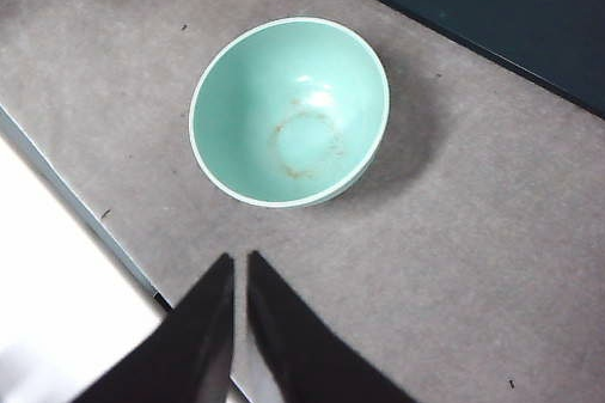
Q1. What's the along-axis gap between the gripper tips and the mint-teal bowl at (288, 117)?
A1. 24.8 centimeters.

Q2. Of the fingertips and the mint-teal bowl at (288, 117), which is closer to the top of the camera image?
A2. The mint-teal bowl at (288, 117).

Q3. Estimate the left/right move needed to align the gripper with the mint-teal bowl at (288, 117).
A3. Right: 3.5 centimeters.

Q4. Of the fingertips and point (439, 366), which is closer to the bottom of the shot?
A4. Point (439, 366).

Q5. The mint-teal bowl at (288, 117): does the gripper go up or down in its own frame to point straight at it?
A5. Down.

